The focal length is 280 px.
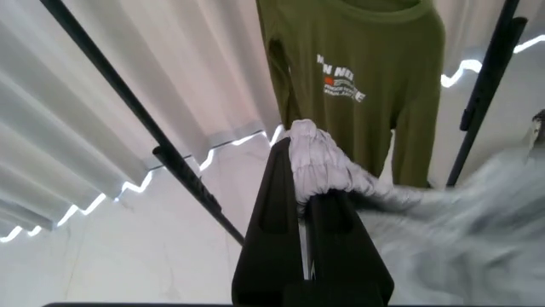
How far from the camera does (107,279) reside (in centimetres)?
125.0

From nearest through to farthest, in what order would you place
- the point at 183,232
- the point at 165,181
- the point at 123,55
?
the point at 123,55 < the point at 183,232 < the point at 165,181

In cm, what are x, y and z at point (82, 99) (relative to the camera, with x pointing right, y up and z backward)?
(-82.4, 24.1, -119.8)

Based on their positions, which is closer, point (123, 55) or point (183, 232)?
point (123, 55)

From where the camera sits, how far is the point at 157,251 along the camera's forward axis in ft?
4.183

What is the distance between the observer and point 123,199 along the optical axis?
1.539 m

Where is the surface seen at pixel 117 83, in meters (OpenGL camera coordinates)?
(-0.252, 0.116, -0.451)

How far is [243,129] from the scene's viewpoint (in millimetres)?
1525

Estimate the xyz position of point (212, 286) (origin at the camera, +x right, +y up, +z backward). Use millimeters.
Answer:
(-233, -530, -1102)

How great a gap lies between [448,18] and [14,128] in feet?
6.345

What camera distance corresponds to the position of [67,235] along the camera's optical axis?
58.19 inches

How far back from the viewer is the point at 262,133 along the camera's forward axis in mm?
1553

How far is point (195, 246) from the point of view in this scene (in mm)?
1235

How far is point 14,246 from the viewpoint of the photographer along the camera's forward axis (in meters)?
1.535

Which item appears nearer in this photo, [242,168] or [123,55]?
[123,55]

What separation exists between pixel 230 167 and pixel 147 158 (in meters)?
0.480

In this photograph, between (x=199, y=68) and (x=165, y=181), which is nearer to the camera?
(x=199, y=68)

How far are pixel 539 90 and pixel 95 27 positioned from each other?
6.250ft

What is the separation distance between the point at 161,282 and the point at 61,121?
2.668ft

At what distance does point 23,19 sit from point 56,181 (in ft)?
2.625

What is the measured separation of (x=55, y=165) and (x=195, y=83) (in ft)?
2.601

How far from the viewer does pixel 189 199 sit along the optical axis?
4.654 feet

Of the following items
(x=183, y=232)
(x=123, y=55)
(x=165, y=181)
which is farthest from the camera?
(x=165, y=181)
